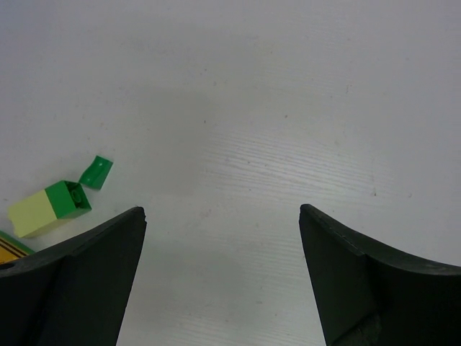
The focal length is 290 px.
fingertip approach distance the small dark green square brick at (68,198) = 72 millimetres
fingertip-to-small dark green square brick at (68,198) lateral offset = 148 millimetres to the left
